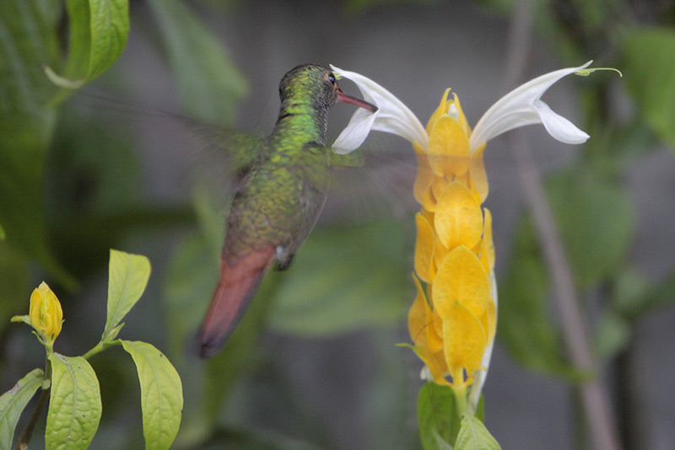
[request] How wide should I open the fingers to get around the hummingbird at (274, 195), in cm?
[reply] 2.6
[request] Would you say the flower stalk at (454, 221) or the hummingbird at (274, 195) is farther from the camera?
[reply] hummingbird
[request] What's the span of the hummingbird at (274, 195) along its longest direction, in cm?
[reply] 9.3
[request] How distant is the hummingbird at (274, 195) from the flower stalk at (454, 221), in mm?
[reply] 78
